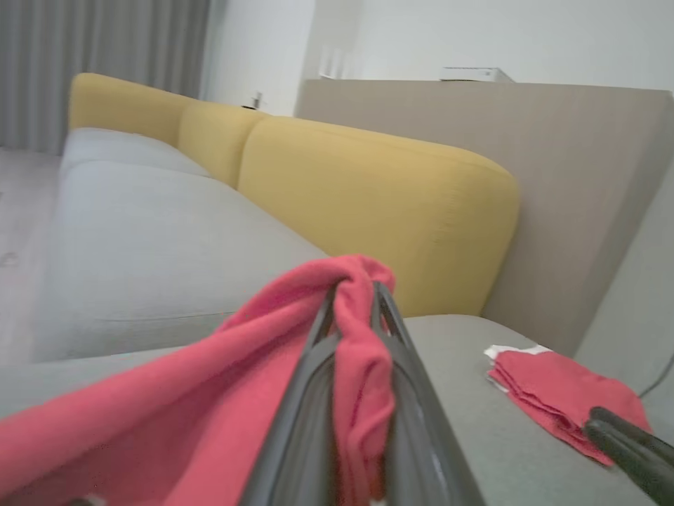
Query: From the camera's point of view, which is nearer: the spot at (300, 222) or the spot at (139, 211)?
[A] the spot at (300, 222) [B] the spot at (139, 211)
Result: B
Query: What depth would a depth sensor at the camera report for the spot at (647, 115)?
[A] 0.980 metres [B] 0.633 metres [C] 0.409 metres [D] 0.264 metres
Result: B
Query: Given 0.2 metres, is the spot at (15, 376) nearer the camera than that?
[A] Yes [B] No
Result: B
Query: Say the depth of the spot at (78, 114).
[A] 0.638 metres [B] 0.960 metres [C] 1.445 metres [D] 2.175 metres
Result: D
Query: Camera distance of the spot at (588, 74)?
[A] 0.937 metres [B] 1.593 metres
Result: A
Query: What depth would a depth sensor at the camera report for the spot at (88, 280)?
[A] 0.883 metres [B] 0.501 metres
Result: B
Query: Find the distance between the spot at (78, 114) and the spot at (647, 115).
[A] 2.754 metres [B] 1.919 metres
Result: A
